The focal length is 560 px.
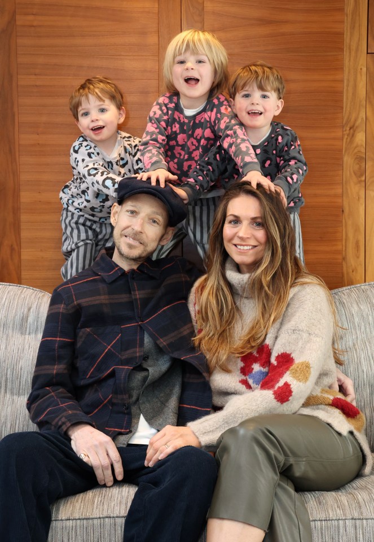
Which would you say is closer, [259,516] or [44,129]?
[259,516]

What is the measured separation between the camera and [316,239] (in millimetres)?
2613

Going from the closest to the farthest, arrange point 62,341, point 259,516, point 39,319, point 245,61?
point 259,516 < point 62,341 < point 39,319 < point 245,61

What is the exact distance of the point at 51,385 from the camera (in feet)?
5.66

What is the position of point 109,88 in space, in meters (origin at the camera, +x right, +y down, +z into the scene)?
(-0.32, -0.74, 2.29)

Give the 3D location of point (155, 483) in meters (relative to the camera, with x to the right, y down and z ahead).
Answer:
(-0.08, 0.56, 1.47)

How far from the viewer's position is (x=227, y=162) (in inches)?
88.8

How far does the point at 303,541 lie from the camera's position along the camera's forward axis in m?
1.35

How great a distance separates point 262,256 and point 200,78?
82cm

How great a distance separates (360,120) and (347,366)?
1.17m

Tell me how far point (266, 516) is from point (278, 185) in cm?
118

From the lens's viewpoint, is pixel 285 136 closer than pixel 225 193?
No

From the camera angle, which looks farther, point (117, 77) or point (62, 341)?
point (117, 77)

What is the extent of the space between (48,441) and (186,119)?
4.49 ft

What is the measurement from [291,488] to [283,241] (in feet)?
2.48

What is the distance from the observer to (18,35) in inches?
97.3

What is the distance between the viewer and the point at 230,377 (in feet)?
5.80

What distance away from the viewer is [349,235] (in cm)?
262

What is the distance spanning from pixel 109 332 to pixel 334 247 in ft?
4.17

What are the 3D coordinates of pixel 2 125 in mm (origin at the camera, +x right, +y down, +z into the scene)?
(-821, -649, 2500)

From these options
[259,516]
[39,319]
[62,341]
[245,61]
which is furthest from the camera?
[245,61]

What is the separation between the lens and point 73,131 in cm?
252

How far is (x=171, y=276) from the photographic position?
6.42ft
